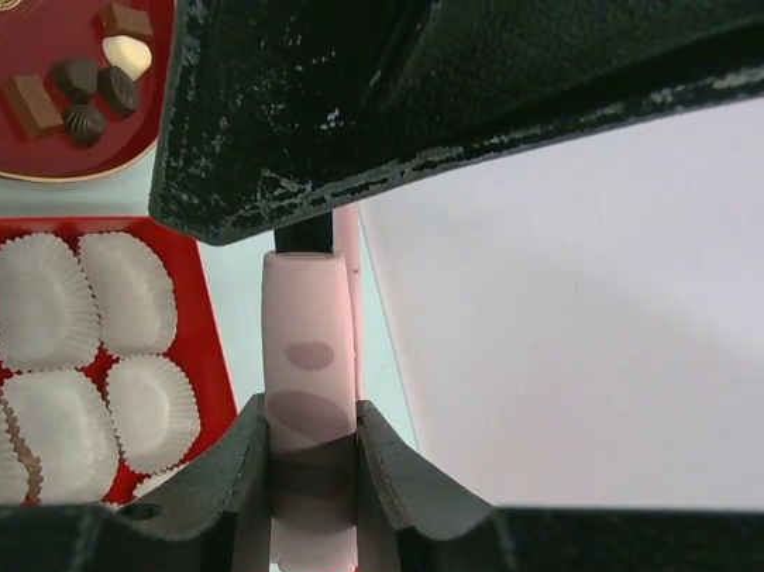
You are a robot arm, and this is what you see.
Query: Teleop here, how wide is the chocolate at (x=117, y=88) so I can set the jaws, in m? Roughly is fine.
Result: 0.03 meters
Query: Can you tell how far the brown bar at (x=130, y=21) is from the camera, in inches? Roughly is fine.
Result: 16 inches
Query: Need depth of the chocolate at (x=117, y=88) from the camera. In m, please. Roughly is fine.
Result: 0.40 meters
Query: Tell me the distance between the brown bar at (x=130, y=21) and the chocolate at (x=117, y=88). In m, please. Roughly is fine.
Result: 0.06 meters
